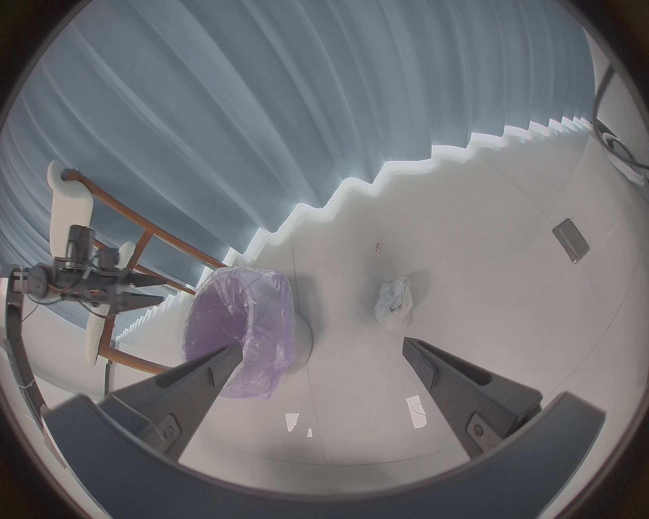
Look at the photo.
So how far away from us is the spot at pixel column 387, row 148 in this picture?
532 mm.
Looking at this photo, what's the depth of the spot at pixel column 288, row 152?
427 mm.
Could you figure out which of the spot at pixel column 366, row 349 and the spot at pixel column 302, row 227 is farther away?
The spot at pixel column 302, row 227.
